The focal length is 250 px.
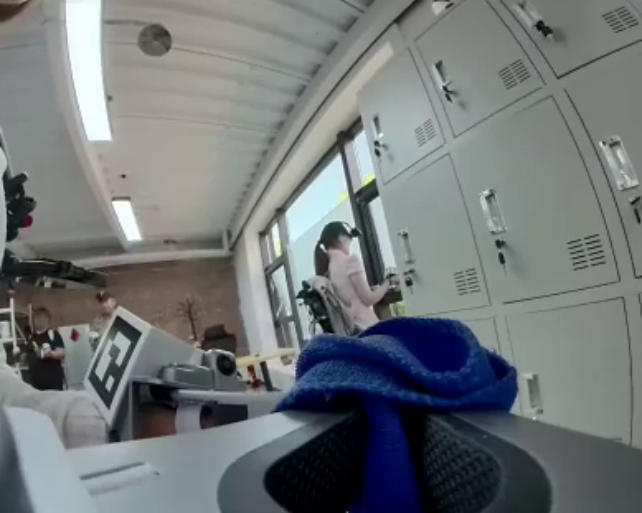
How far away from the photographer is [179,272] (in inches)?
188.69

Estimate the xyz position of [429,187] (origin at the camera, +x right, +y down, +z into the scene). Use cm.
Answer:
(30.1, -20.2, 64.8)

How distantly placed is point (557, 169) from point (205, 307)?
535.9 centimetres

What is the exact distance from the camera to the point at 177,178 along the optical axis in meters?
3.033

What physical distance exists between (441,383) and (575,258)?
515mm

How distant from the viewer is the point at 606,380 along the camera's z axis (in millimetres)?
250

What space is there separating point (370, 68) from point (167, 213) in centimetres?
354.3

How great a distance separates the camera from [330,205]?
8.677ft

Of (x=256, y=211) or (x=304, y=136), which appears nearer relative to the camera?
(x=304, y=136)

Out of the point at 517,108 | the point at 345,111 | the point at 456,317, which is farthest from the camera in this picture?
the point at 345,111

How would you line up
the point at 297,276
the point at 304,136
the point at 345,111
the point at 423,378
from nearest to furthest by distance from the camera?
the point at 423,378
the point at 345,111
the point at 304,136
the point at 297,276

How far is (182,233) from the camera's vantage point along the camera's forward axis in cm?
452.9

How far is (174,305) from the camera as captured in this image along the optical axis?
4.605 m

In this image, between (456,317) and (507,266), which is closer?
(507,266)

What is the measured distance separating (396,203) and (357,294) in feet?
2.715

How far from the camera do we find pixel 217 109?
214.6cm

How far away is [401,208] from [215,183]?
10.520 ft

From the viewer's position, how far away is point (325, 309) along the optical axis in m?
1.382

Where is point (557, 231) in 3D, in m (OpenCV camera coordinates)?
(0.468, -0.058, 0.359)

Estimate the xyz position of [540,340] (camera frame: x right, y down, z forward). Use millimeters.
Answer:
(467, 186, 388)

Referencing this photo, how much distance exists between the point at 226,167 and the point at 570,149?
3.326 metres

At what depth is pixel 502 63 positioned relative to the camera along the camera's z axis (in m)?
0.419

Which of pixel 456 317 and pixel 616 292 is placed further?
pixel 456 317
